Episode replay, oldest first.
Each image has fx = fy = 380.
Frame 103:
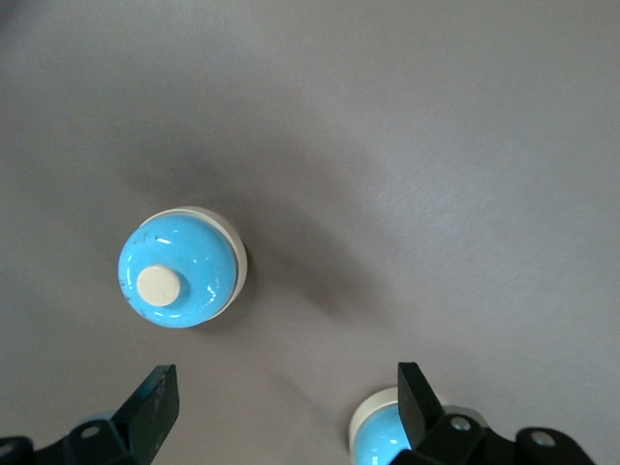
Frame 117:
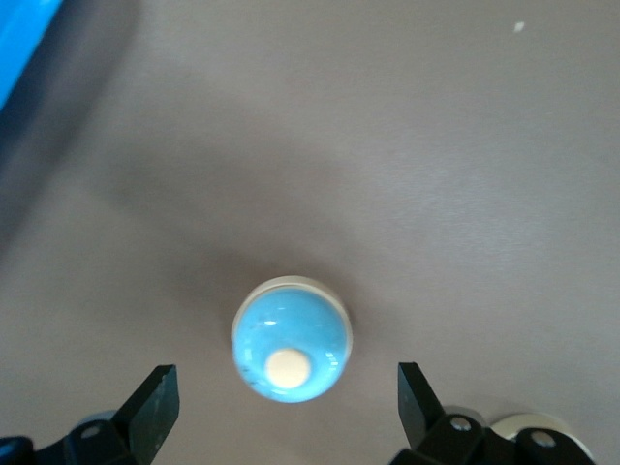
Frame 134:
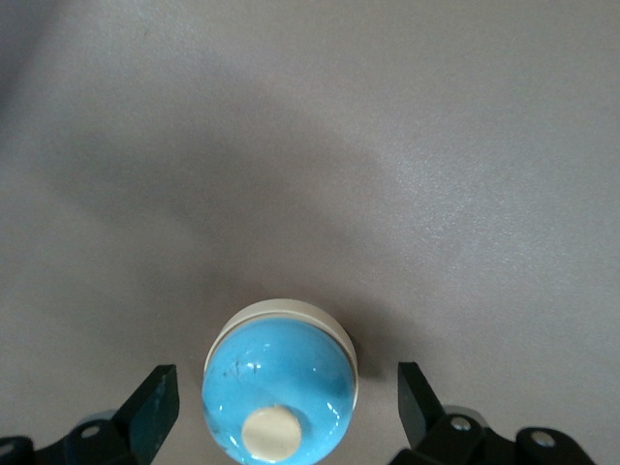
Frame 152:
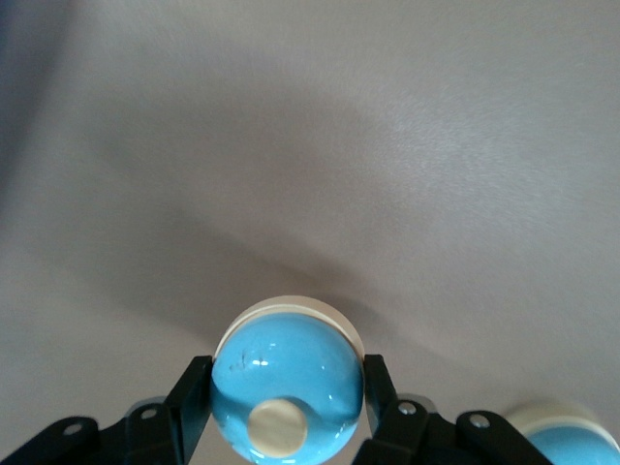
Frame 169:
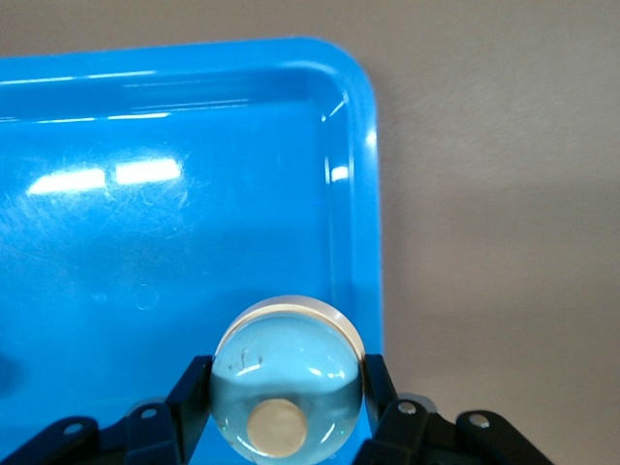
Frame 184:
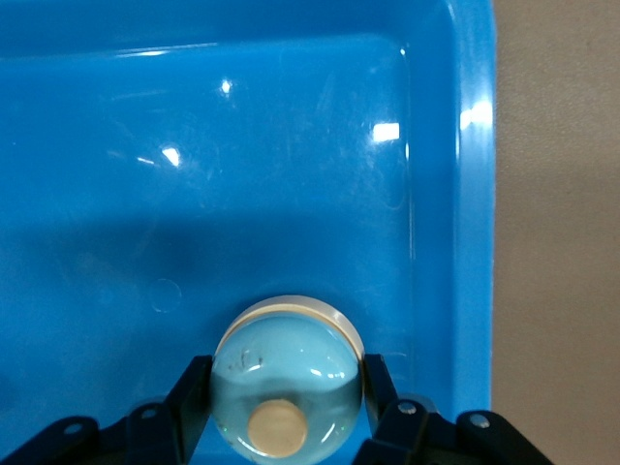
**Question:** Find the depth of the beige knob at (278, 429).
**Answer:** Approximately 0.119 m.

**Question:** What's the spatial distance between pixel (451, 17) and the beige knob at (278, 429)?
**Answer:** Approximately 0.148 m.

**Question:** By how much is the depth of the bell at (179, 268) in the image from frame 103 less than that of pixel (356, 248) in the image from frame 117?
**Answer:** 0.033 m.

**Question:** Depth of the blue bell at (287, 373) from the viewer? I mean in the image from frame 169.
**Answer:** Approximately 0.124 m.

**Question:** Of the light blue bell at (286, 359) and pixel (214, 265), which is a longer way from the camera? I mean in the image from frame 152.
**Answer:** Pixel (214, 265).

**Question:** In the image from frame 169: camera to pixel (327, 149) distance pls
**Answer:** Approximately 0.206 m.

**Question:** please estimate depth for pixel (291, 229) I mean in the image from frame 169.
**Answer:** Approximately 0.214 m.

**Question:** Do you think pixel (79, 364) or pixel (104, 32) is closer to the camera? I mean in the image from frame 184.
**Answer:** Pixel (104, 32).

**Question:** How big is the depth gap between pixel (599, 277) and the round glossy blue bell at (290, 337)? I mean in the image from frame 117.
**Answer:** Approximately 0.030 m.

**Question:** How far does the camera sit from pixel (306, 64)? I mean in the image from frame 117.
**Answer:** Approximately 0.191 m.

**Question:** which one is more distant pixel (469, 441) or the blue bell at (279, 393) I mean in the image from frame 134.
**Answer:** The blue bell at (279, 393).

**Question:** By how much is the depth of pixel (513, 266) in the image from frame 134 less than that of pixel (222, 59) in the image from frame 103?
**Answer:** 0.039 m.

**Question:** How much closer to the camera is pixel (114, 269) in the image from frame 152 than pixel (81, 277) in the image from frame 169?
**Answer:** 0.032 m.

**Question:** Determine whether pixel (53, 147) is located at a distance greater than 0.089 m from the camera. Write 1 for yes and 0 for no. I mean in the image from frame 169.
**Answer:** 1

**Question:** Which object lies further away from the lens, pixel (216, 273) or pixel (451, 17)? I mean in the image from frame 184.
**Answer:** Pixel (216, 273).

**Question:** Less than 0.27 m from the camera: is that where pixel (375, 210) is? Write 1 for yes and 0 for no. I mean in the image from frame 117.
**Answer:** 1

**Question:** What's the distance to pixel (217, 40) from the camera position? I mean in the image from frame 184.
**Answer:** Approximately 0.156 m.

